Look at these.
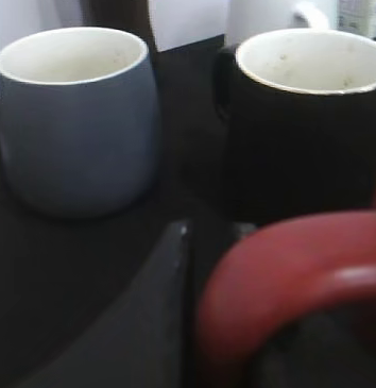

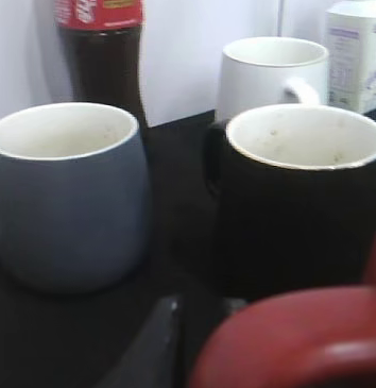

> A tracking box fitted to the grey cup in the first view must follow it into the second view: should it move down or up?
down
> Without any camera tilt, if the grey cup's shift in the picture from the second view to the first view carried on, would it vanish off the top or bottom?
top
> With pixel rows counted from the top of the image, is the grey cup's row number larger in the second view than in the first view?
yes
